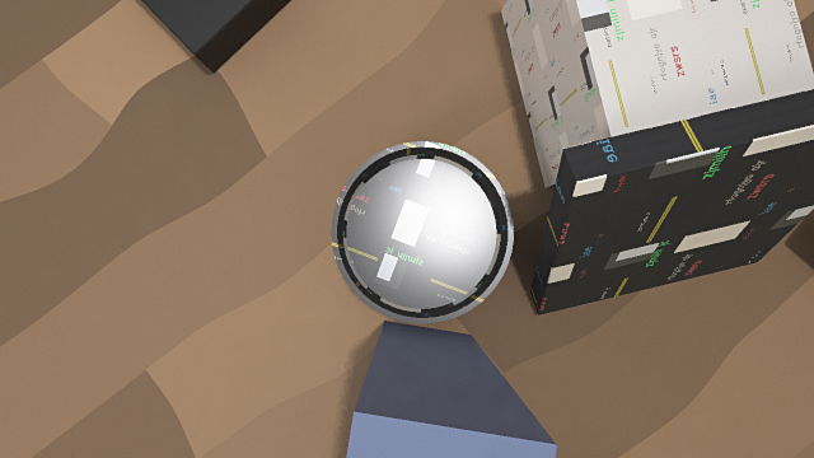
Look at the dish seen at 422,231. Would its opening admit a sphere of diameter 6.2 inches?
no
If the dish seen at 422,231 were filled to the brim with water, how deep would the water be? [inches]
0.9
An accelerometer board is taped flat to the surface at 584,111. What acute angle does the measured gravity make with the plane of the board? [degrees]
0
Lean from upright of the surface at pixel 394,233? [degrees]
90
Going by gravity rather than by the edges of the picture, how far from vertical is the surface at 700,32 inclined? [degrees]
90
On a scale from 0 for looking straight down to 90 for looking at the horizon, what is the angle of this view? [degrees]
2
